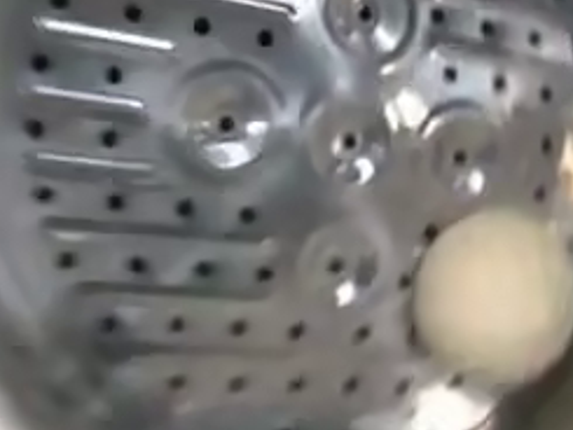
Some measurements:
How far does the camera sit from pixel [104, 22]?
Estimated at 294 mm.
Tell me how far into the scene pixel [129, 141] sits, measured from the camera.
300 mm.
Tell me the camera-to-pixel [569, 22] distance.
I'd say 342 mm.
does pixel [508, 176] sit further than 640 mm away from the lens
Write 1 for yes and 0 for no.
0
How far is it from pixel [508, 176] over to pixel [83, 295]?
Just about 185 mm.
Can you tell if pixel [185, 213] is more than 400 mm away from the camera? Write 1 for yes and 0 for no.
0
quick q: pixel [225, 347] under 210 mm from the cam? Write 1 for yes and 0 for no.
0
